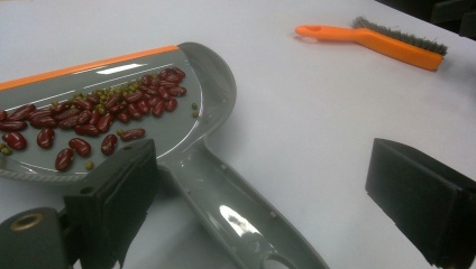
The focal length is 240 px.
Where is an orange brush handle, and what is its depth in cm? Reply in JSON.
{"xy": [395, 48], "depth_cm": 33.3}
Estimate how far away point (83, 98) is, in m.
0.185
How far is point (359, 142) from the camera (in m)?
0.208
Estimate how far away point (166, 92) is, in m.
0.204
